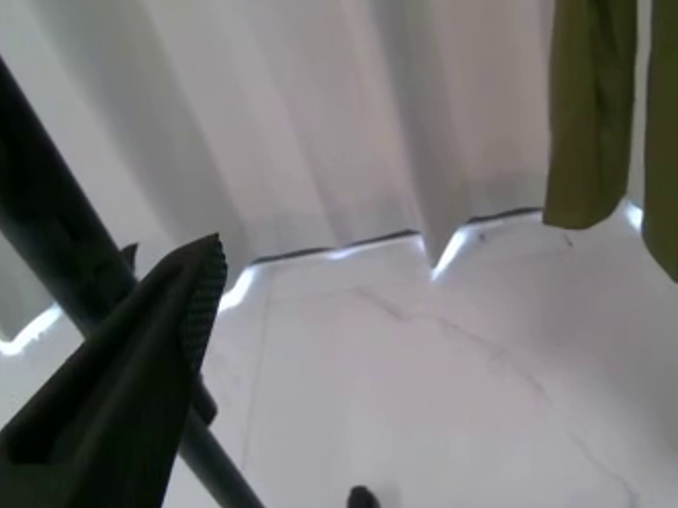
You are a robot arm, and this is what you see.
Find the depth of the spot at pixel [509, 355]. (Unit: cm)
100.6 cm
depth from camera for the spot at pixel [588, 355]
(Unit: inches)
37.9 in
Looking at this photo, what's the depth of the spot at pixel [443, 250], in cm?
119.6 cm
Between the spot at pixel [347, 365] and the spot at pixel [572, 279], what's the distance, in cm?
40.5 cm
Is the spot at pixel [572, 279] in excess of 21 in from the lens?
yes
